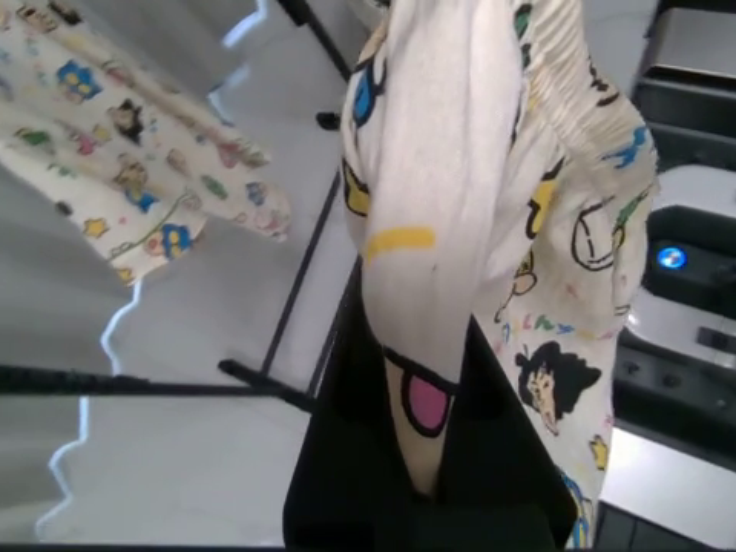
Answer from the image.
**I want to know how far the point at (144, 293) is from the camera. (Unit: m)**
Its depth is about 1.43 m.

**farther from camera: the point at (269, 385) than the point at (627, 489)? Yes or no?**
yes

**how far between the point at (144, 293) and the point at (117, 480)
(Unit: m)**
About 0.52 m, straight-line.

**dist the point at (216, 407) to the point at (269, 385) (m)?**
Around 0.18 m, point to point.

